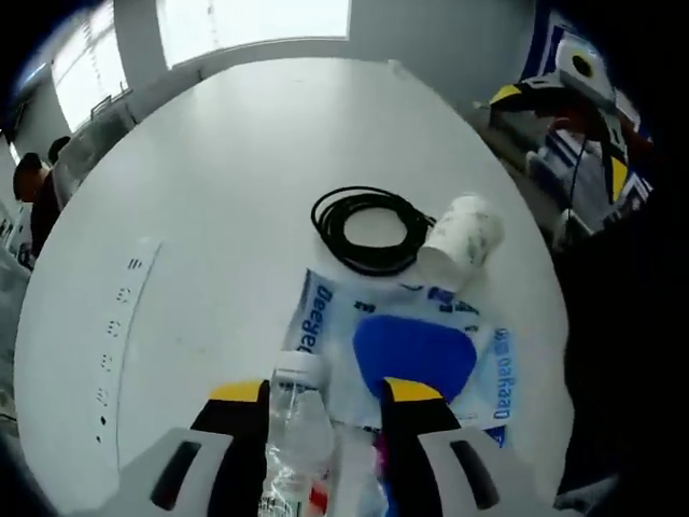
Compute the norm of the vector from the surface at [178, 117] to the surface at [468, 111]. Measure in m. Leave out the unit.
1.899
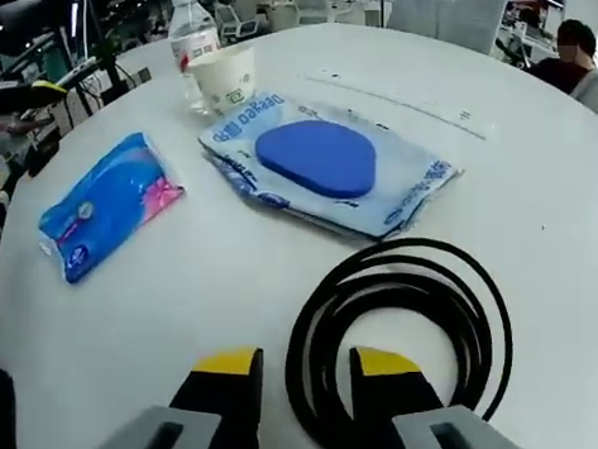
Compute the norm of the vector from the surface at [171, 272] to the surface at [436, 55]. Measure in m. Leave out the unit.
0.718
